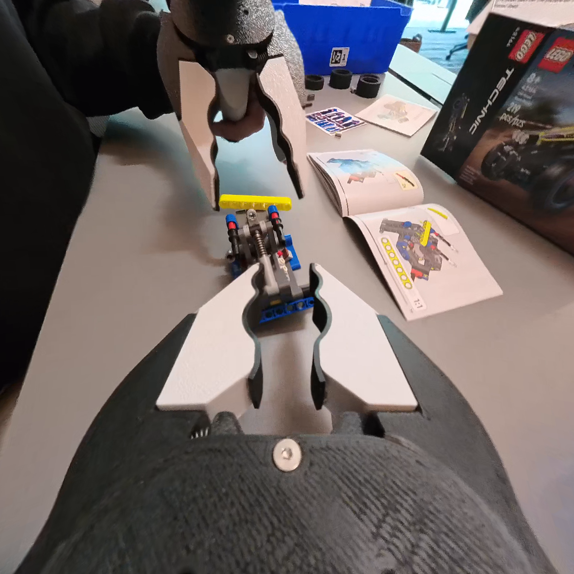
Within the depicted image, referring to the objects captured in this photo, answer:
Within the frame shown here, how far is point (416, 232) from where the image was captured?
239mm

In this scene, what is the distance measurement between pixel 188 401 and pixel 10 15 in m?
0.353

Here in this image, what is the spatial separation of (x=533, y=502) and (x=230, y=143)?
445 mm

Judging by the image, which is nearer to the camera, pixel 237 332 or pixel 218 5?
pixel 237 332

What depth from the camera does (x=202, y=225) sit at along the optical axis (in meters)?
0.248

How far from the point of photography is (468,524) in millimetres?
41

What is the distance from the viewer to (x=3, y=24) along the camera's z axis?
0.602ft

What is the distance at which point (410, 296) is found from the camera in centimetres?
20.9

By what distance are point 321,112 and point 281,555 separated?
0.524m

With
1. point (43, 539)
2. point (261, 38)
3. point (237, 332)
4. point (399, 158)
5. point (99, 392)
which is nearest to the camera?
point (43, 539)

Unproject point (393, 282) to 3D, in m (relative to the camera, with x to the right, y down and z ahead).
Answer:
(0.094, -0.004, 0.213)

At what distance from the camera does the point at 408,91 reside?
20.03 inches

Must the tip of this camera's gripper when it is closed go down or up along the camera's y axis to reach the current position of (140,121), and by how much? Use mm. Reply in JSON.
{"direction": "up", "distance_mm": 235}

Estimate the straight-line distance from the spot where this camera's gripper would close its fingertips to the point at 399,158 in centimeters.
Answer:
30.7

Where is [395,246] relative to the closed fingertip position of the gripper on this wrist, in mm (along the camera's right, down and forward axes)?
(104, -25, 78)

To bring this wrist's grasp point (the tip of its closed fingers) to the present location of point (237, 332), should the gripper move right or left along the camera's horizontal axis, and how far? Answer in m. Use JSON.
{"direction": "left", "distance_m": 0.017}

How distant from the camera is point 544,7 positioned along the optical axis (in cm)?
30.2

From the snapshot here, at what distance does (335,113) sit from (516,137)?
0.276 m

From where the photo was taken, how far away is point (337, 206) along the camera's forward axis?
27.3 centimetres

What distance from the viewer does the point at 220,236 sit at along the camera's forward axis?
0.789 feet

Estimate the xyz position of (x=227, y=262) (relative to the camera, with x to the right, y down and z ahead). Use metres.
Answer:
(-0.054, -0.022, 0.222)

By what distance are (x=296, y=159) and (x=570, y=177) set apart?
0.268 m

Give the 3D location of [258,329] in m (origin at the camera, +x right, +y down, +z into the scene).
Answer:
(-0.022, 0.033, 0.187)

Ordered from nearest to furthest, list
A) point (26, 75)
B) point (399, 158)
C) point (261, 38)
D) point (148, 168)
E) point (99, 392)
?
1. point (99, 392)
2. point (261, 38)
3. point (26, 75)
4. point (148, 168)
5. point (399, 158)

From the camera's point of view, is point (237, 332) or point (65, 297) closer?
point (237, 332)

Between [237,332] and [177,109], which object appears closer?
[237,332]

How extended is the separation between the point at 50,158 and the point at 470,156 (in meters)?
0.447
